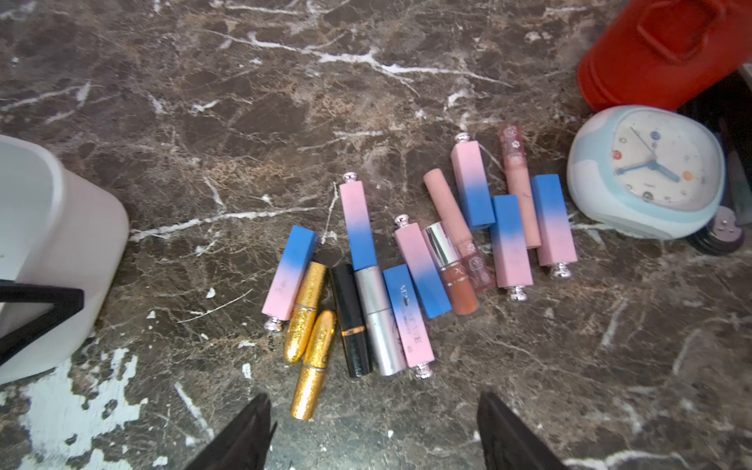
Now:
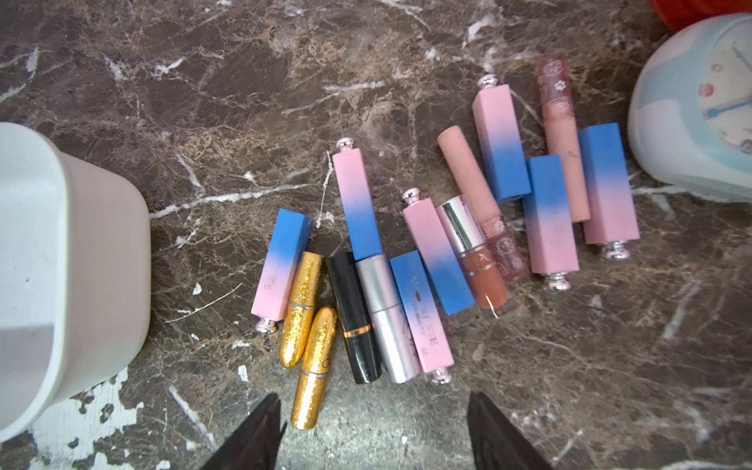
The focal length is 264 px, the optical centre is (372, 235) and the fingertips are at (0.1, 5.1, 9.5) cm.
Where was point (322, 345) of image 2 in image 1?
[322, 342]
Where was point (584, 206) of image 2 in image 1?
[536, 235]
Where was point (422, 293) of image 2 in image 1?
[409, 299]
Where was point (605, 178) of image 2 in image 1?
[550, 214]
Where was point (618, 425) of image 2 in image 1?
[570, 419]
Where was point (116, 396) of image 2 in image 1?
[122, 392]
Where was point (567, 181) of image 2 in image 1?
[523, 215]
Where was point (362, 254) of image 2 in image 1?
[361, 265]
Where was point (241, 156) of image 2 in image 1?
[260, 182]
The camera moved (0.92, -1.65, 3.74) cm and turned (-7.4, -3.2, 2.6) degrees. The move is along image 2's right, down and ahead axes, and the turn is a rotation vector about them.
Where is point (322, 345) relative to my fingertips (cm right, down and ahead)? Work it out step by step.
In image 1: (322, 342)
Lens distortion: small
With the camera's turn undone = (322, 342) rotated by (7.4, 3.2, -2.6) degrees = (343, 305)
Disparity in y = 305 − 345 = -40 px
Pixels from centre = 305 − 235 = 70 px
Depth = (focal length × move down − pixels from centre × move ahead) / disparity = (264 × (-1.65) − 70 × 3.74) / (-40) = (-435.6 − 261.8) / (-40) = -697.4 / (-40) = 17.4 cm
Right of the camera ≈ -3.3 cm
Down from the camera ≈ 6.8 cm
Offset = (right, down, depth) − fingertips = (-3.3, 6.8, 17.4) − (0.1, 5.1, 9.5) = (-3.4, 1.7, 7.9) cm
Between the fingers? no
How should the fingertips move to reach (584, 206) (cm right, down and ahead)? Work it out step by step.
In image 1: (536, 235)
Lens distortion: small
With the camera's turn undone = (536, 235) rotated by (7.4, 3.2, -2.6) degrees = (558, 192)
Disparity in x = 558 − 584 = -26 px
Pixels from centre = 558 − 372 = 186 px
Depth = (focal length × move right − pixels from centre × move ahead) / disparity = (264 × 0.92 − 186 × 3.74) / (-26) = (242.88 − 695.64) / (-26) = -452.76 / (-26) = 17.4 cm
Right of the camera = (x − centre x) × depth / focal length = (584 − 372) × 17.4 / 264 = 14.0 cm
Down from the camera = (y − centre y) × depth / focal length = (206 − 235) × 17.4 / 264 = -1.9 cm
Offset = (right, down, depth) − fingertips = (14.0, -1.9, 17.4) − (0.1, 5.1, 9.5) = (13.9, -7.0, 7.9) cm
Between the fingers? no
